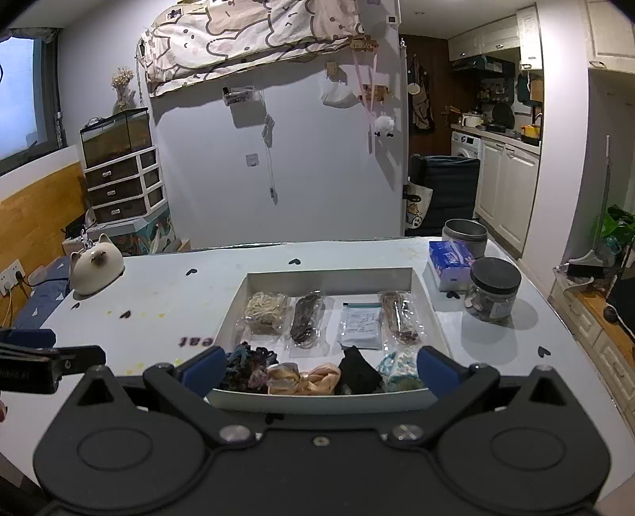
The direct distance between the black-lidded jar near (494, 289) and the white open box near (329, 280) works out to 30 cm.
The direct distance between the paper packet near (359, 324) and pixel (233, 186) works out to 107 cm.
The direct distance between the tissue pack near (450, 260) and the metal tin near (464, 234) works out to 12 cm.
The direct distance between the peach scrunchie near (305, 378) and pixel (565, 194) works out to 183 cm.
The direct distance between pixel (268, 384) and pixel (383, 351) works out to 19 cm.
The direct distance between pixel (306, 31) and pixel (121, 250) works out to 123 cm.
